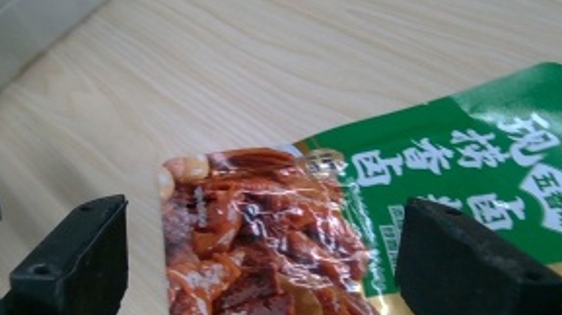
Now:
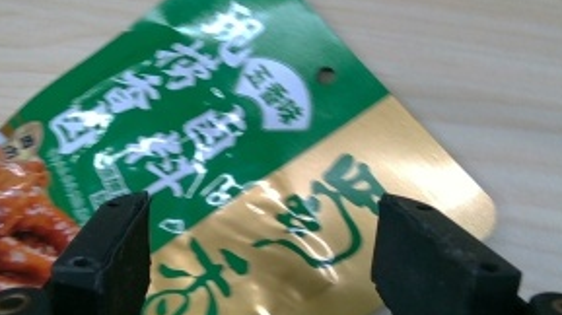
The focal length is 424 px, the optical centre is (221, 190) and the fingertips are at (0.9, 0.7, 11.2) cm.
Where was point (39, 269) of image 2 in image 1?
[328, 267]
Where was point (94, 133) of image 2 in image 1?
[389, 177]
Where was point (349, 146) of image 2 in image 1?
out of view
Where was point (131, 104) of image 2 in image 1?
[424, 165]
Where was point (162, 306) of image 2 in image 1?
out of view
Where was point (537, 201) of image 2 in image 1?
out of view
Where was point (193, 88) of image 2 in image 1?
[479, 170]
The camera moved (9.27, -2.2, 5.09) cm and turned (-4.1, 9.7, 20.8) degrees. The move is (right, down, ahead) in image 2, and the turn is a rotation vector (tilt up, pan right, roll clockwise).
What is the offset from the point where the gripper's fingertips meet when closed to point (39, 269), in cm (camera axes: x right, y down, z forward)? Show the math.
Same point in image 1: (328, 267)
Lens distortion: small
Corrected for the turn = (328, 267) rotated by (4.1, -9.7, -20.8) degrees = (269, 206)
Parallax in x = 269 - 39 = 230 px
Pixels from centre = 269 - 221 = 48 px
Depth = (focal length · move right - pixels from centre · move ahead) / parallax = (424 · 9.27 - 48 · 5.09) / 230 = (3930.48 - 244.32) / 230 = 3686.16 / 230 = 16.0 cm
Right of the camera = (x - centre x) · depth / focal length = (39 - 221) · 16.0 / 424 = -6.9 cm
Down from the camera = (y - centre y) · depth / focal length = (269 - 190) · 16.0 / 424 = 3.0 cm
Offset = (right, down, depth) - fingertips = (-6.9, 3.0, 16.0) - (0.9, 0.7, 11.2) = (-7.8, 2.3, 4.8) cm
Between the fingers? no
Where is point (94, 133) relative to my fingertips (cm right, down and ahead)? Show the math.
Same point in image 1: (389, 177)
Lens distortion: small
Corrected for the turn = (389, 177) rotated by (4.1, -9.7, -20.8) degrees = (293, 104)
Parallax in x = 293 - 94 = 199 px
Pixels from centre = 293 - 221 = 72 px
Depth = (focal length · move right - pixels from centre · move ahead) / parallax = (424 · 9.27 - 72 · 5.09) / 199 = (3930.48 - 366.48) / 199 = 3564 / 199 = 17.9 cm
Right of the camera = (x - centre x) · depth / focal length = (94 - 221) · 17.9 / 424 = -5.4 cm
Down from the camera = (y - centre y) · depth / focal length = (133 - 190) · 17.9 / 424 = -2.4 cm
Offset = (right, down, depth) - fingertips = (-5.4, -2.4, 17.9) - (0.9, 0.7, 11.2) = (-6.3, -3.1, 6.7) cm
Between the fingers? no
